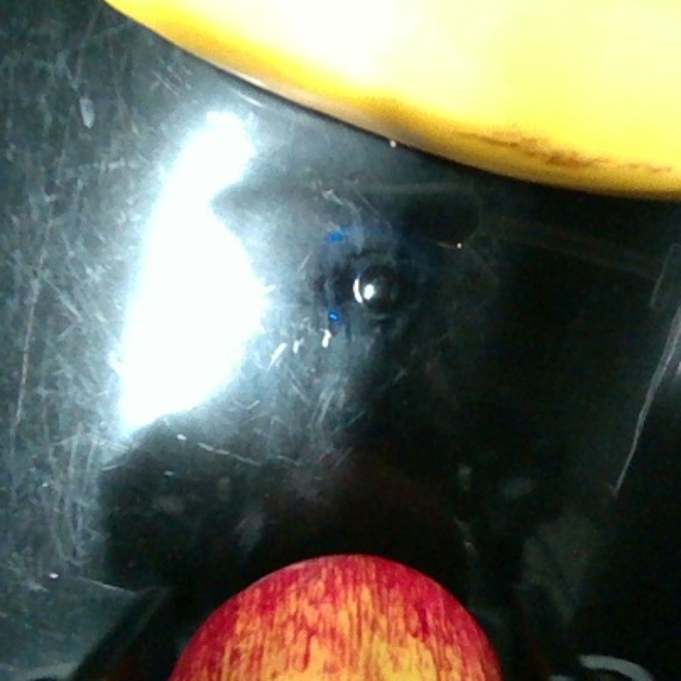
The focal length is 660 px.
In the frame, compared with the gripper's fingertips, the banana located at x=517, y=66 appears higher.
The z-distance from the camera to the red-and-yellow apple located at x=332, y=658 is 10.3 cm.
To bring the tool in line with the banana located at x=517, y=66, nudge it right.
